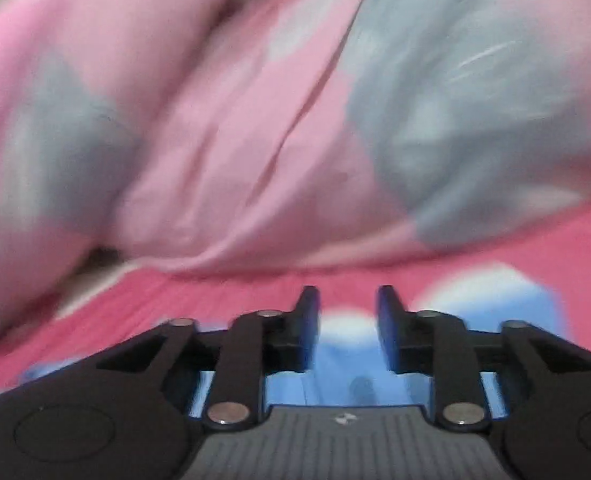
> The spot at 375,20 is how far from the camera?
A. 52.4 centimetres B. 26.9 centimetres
B. 26.9 centimetres
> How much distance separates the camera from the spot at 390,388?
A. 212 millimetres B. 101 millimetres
A. 212 millimetres
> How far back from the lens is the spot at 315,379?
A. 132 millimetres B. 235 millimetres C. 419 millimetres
B. 235 millimetres
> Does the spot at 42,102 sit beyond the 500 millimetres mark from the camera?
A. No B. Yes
A. No
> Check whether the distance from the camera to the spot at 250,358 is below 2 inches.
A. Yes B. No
B. No
